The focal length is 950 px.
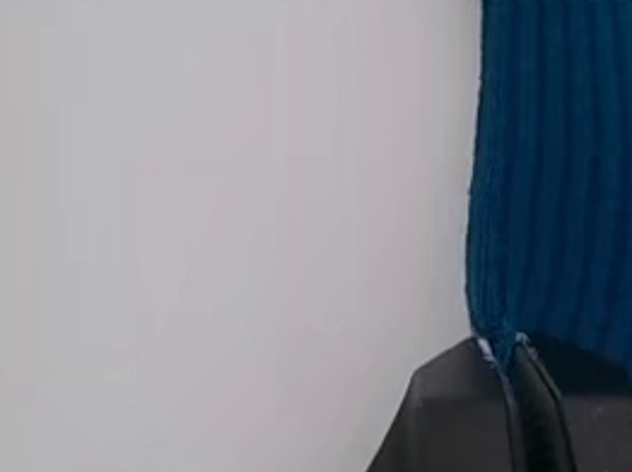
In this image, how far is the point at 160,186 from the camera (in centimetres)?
11.8

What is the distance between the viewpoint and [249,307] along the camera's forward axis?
0.110 m

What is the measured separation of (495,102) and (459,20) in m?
0.014

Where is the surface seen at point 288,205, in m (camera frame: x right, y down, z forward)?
(-0.003, -0.003, 0.114)

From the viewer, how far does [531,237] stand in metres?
0.105

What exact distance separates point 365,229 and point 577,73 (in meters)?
0.033

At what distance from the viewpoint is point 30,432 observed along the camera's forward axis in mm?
106

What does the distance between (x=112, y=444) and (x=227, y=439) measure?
0.012 m

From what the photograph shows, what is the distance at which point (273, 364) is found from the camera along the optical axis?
4.17 inches

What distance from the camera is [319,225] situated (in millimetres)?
112

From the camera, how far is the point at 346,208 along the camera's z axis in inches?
4.43

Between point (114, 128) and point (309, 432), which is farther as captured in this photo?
point (114, 128)

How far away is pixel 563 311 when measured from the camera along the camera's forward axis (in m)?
0.100

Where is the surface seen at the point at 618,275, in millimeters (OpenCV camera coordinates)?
(33, 5, 101)

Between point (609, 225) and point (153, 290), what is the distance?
0.053 meters

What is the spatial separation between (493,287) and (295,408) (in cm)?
2.6

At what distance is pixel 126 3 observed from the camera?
0.435 ft

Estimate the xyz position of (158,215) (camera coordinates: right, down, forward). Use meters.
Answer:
(-0.019, -0.002, 0.117)

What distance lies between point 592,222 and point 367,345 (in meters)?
0.029
